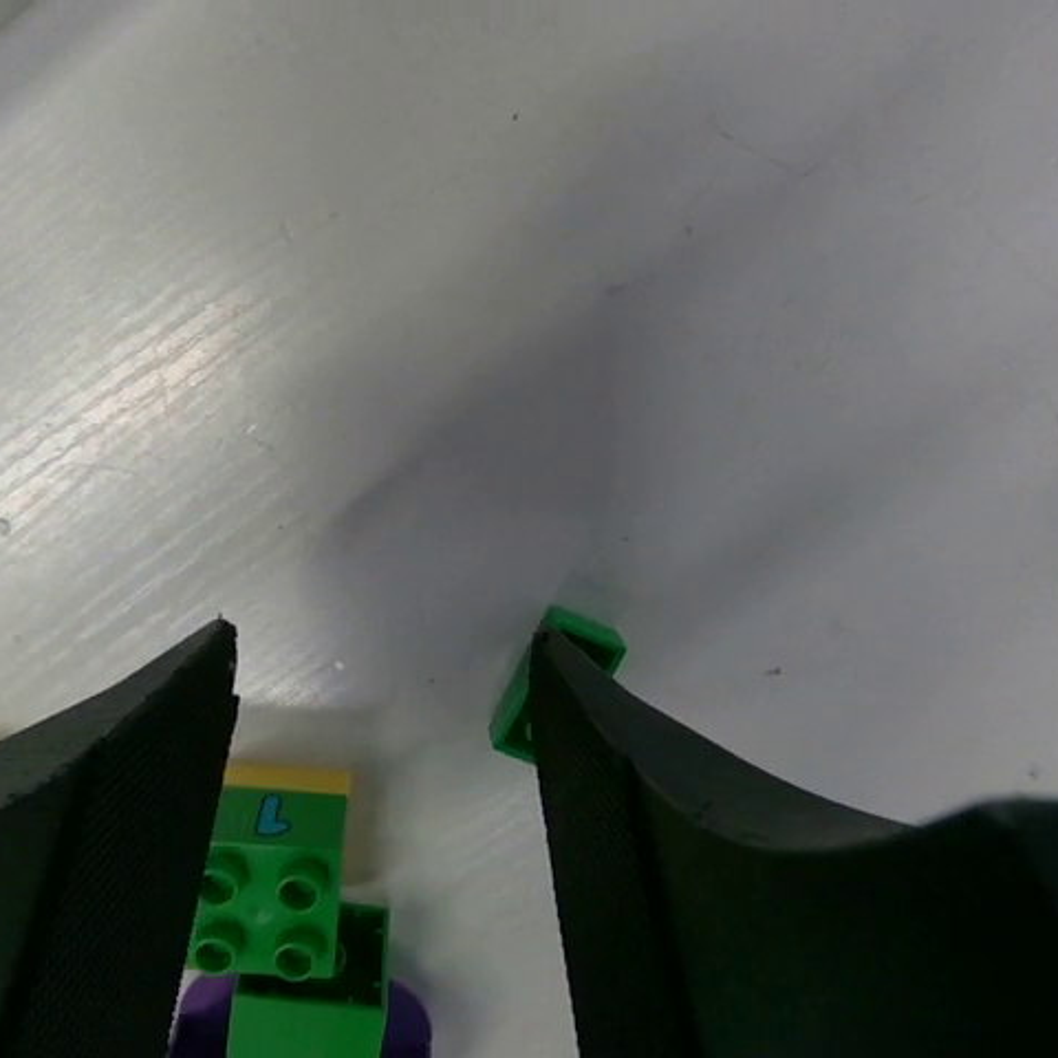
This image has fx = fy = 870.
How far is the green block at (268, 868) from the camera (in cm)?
16.6
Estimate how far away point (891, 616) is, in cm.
18.6
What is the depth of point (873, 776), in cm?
19.6
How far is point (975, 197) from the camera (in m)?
0.163
